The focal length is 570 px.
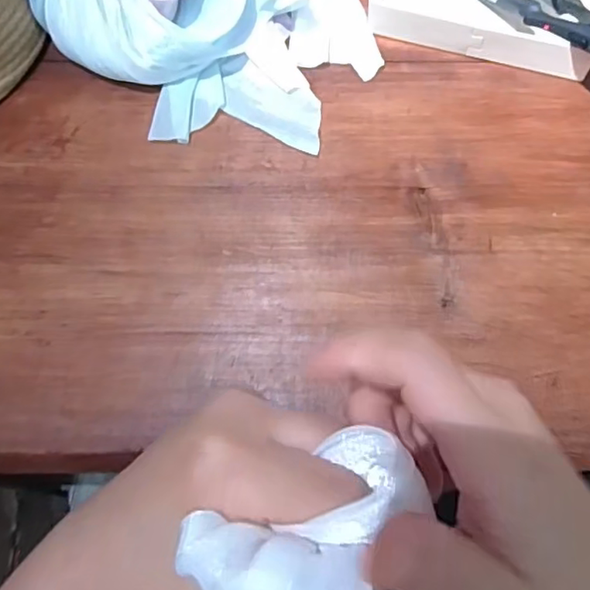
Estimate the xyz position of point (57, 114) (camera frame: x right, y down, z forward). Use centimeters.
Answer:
(-20.5, -16.1, 49.4)

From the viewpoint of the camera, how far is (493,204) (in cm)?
43.8

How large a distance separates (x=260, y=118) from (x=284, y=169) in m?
0.054

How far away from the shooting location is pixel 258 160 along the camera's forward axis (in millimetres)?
465

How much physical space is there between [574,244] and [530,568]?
0.299 m

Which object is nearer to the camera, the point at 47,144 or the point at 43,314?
the point at 43,314

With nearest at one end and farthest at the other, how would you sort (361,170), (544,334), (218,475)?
1. (218,475)
2. (544,334)
3. (361,170)

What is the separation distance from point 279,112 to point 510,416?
35.0 centimetres

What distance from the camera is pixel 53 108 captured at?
497 millimetres

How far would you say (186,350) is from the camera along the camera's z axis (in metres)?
0.423

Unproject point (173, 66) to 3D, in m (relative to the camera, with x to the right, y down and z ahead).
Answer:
(-0.104, -0.197, 0.469)

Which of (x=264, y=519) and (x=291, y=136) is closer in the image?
(x=264, y=519)

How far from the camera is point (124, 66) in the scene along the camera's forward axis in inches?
18.53

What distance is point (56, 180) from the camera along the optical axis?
47.5 cm

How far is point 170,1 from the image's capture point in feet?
1.569

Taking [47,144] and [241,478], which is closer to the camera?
[241,478]

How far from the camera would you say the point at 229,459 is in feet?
0.666

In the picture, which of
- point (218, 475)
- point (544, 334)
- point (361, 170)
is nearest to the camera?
point (218, 475)

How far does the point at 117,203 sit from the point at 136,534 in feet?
0.974

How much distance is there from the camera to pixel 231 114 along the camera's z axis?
1.568ft

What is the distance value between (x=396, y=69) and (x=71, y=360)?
1.145ft

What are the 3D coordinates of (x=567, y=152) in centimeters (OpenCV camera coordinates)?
(22.7, -12.0, 44.6)

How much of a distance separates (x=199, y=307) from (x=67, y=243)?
0.116 metres
